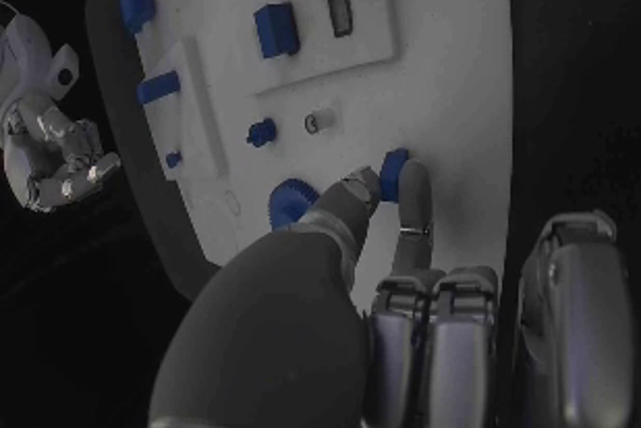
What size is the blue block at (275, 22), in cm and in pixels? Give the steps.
Physical size ≈ 2.3 cm
Edges: (272, 4), (281, 53)
Size in the image = √((281 - 272)² + (53 - 4)²) = 50 px
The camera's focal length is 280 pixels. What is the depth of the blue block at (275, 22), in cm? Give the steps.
Depth = focal length · physical size / size in the image = 280 · 2.3 / 50 = 12.9 cm
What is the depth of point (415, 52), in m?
0.12
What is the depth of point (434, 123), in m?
0.13
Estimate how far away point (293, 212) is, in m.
0.20
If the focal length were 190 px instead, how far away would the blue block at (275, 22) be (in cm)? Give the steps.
Depth = focal length · physical size / size in the image = 190 · 2.3 / 50 = 8.7 cm
